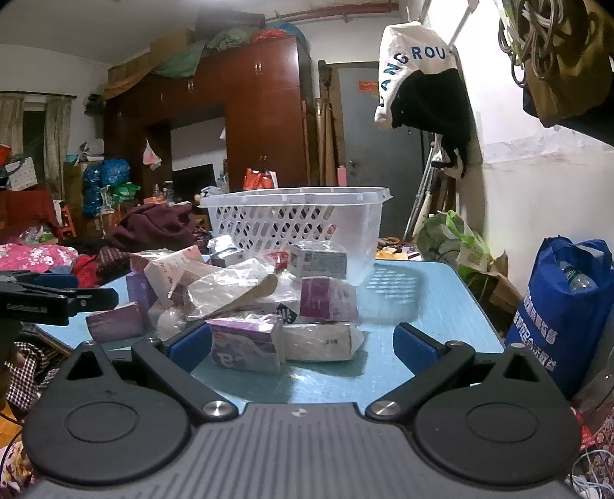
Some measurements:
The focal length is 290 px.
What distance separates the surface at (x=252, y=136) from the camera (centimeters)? about 255.7 centimeters
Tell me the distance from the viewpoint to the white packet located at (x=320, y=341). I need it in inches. about 9.0 inches
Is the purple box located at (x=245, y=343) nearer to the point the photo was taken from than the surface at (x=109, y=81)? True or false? true
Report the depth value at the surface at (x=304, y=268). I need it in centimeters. about 29.7 centimeters
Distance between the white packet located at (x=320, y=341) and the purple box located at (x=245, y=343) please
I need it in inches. about 2.4 inches
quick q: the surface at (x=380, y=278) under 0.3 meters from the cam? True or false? false
